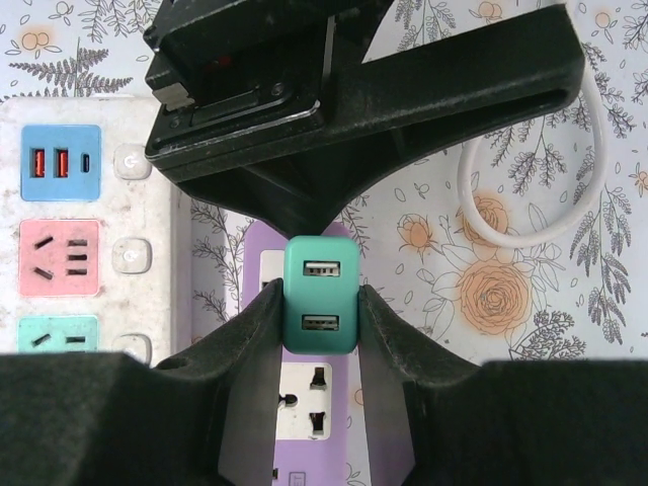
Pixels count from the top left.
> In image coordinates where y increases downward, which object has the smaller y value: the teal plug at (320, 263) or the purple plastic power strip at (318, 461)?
The teal plug
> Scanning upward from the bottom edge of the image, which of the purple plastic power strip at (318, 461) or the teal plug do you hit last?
The teal plug
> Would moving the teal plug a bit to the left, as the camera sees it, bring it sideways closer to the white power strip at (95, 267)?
Yes
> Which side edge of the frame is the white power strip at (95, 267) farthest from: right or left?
Right
